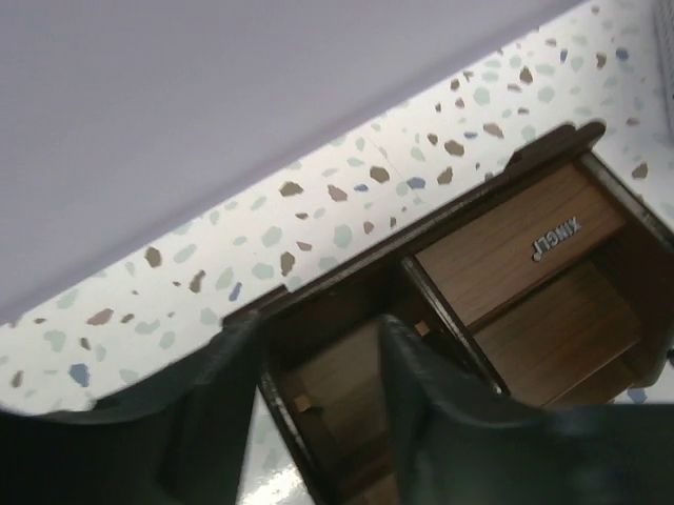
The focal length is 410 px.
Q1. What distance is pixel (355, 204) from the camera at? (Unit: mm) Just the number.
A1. 346

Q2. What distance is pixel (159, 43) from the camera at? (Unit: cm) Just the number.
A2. 23.7

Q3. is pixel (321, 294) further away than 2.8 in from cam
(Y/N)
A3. Y

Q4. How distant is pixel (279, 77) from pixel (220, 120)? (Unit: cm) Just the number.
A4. 5.4

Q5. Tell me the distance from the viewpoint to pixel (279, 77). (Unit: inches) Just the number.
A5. 11.9

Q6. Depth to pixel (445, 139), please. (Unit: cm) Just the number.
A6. 36.6

